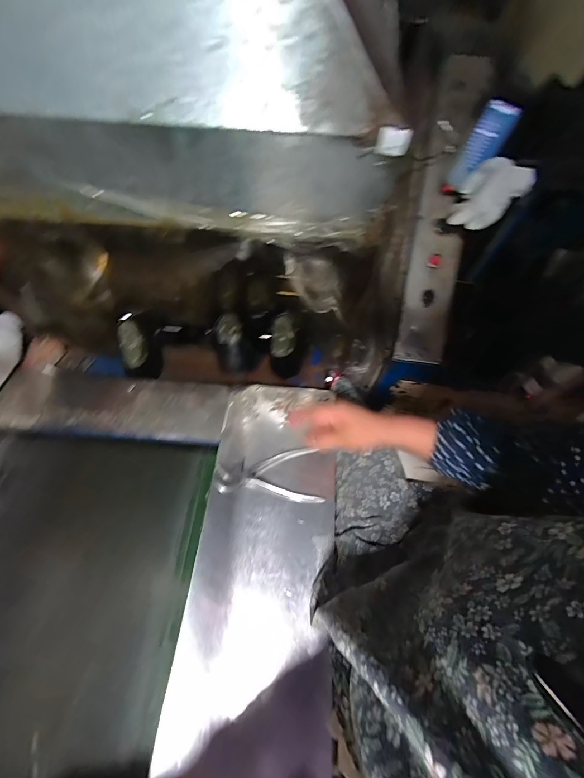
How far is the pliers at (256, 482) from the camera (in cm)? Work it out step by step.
Edges: (214, 472), (325, 499)
Physical size across the view ≈ 20.7 cm
Size in pixels = √((325 − 214)² + (499 − 472)²) = 114 px
Focal length ≈ 320 px
Distance = focal length × physical size ÷ size in pixels = 320 × 20.7 ÷ 114 = 58.1 cm
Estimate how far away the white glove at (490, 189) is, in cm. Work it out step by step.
Edges: (447, 225), (515, 161)
Physical size across the view ≈ 19.5 cm
Size in pixels = √((515 − 447)² + (225 − 161)²) = 93 px
Distance = focal length × physical size ÷ size in pixels = 320 × 19.5 ÷ 93 = 67.1 cm
